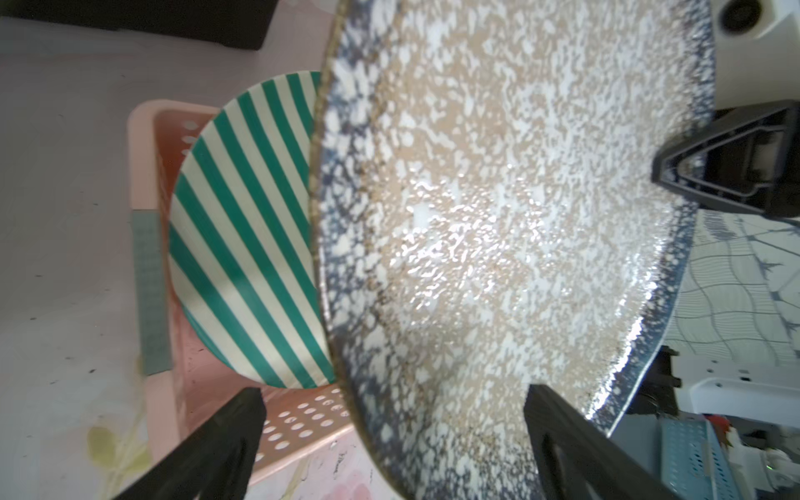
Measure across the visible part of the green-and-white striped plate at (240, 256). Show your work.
Actual span ~ 19.3 cm
Opposite edges: (240, 95), (255, 380)
Apparent span = sqrt((255 - 240)**2 + (380 - 95)**2) = 285 px
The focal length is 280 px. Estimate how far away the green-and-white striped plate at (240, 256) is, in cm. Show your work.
Depth = focal length * actual span / apparent span = 280 * 19.3 / 285 = 19.0 cm
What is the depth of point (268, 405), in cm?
22.6
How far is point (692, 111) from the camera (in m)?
0.176
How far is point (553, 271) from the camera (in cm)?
14.0
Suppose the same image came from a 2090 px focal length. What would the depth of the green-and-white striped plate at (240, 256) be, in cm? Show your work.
Depth = focal length * actual span / apparent span = 2090 * 19.3 / 285 = 141.5 cm
